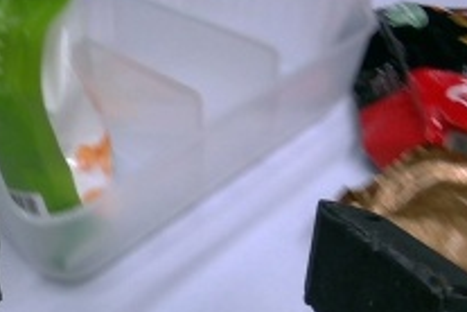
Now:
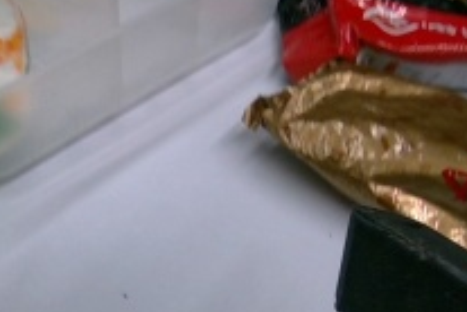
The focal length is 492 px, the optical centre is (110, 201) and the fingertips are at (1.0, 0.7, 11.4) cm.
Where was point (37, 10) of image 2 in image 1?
[114, 101]
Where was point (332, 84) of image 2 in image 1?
[424, 175]
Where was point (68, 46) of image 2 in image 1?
[146, 136]
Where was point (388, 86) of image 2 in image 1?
out of view
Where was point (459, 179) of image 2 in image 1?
out of view
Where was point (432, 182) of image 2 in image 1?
out of view
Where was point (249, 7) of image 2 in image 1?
[324, 92]
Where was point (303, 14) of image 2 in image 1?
[381, 91]
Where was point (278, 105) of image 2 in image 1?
[366, 198]
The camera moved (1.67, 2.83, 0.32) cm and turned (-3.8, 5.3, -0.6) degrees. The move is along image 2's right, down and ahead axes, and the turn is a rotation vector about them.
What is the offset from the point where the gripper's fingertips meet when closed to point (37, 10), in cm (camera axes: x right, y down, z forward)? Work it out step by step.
In image 1: (114, 101)
Lens distortion: small
With the camera's turn undone = (114, 101) rotated by (3.8, -5.3, 0.6) degrees = (69, 66)
Parallax in y = 66 - 10 = 56 px
Pixels from centre = 66 - 201 = -135 px
Depth = (focal length * move down - pixels from centre * move ahead) / parallax = (492 * 2.83 - (-135) * 0.32) / 56 = (1392.36 - (-43.2)) / 56 = 1435.56 / 56 = 25.6 cm
Right of the camera = (x - centre x) * depth / focal length = (37 - 110) * 25.6 / 492 = -3.8 cm
Down from the camera = (y - centre y) * depth / focal length = (10 - 201) * 25.6 / 492 = -9.9 cm
Offset = (right, down, depth) - fingertips = (-3.8, -9.9, 25.6) - (1.0, 0.7, 11.4) = (-4.8, -10.6, 14.2) cm
If I closed now, would that point be between the fingertips? no
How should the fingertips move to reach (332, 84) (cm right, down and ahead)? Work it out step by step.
In image 1: (424, 175)
Lens distortion: small
With the camera's turn undone = (424, 175) rotated by (3.8, -5.3, 0.6) degrees = (365, 147)
Parallax in y = 147 - 84 = 63 px
Pixels from centre = 147 - 201 = -54 px
Depth = (focal length * move down - pixels from centre * move ahead) / parallax = (492 * 2.83 - (-54) * 0.32) / 63 = (1392.36 - (-17.28)) / 63 = 1409.64 / 63 = 22.4 cm
Right of the camera = (x - centre x) * depth / focal length = (332 - 110) * 22.4 / 492 = 10.1 cm
Down from the camera = (y - centre y) * depth / focal length = (84 - 201) * 22.4 / 492 = -5.3 cm
Offset = (right, down, depth) - fingertips = (10.1, -5.3, 22.4) - (1.0, 0.7, 11.4) = (9.1, -6.0, 11.0) cm
If I closed now, would that point be between the fingertips? no
